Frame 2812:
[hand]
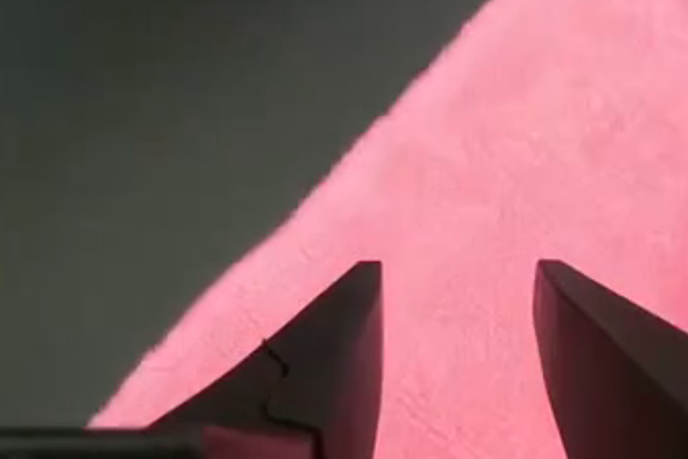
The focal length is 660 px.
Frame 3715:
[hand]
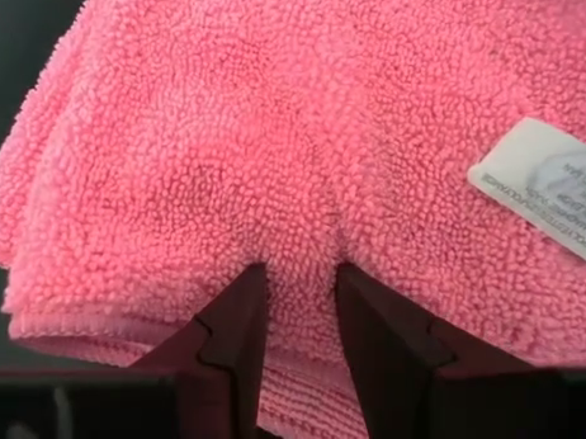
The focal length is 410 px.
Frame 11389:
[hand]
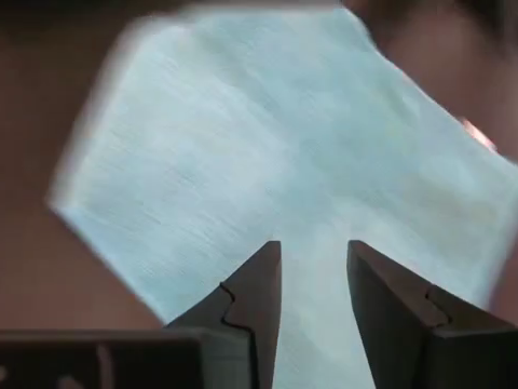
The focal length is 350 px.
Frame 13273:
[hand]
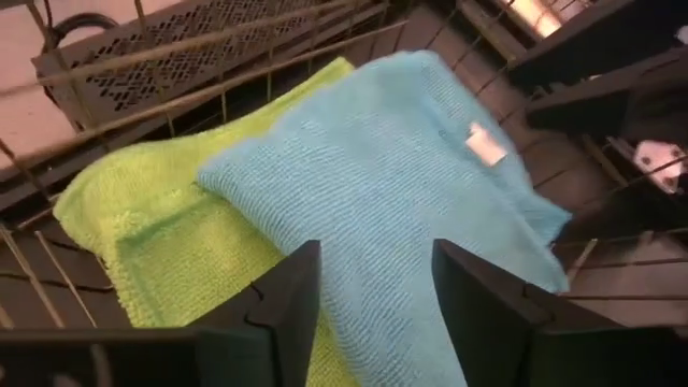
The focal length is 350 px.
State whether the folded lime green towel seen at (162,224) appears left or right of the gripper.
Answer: left
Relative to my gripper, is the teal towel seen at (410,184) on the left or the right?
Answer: right
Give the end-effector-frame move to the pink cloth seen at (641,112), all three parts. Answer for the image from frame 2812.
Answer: 0.06 m to the right, then 0.01 m up, then 0.10 m forward
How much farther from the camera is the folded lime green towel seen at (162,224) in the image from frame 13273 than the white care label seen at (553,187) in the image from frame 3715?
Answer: 0.04 m
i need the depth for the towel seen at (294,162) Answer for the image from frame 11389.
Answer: 0.24 m
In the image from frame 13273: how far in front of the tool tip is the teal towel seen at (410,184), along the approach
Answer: 0.07 m
